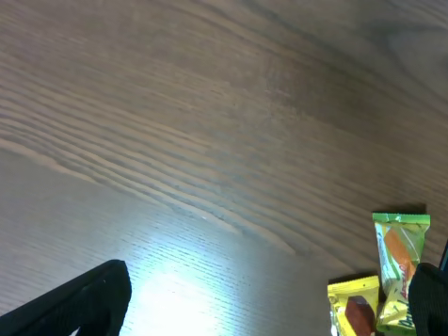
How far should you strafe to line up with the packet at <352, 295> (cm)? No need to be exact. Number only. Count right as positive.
9
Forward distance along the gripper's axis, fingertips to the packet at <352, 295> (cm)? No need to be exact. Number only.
15
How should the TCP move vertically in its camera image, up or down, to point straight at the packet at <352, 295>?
down
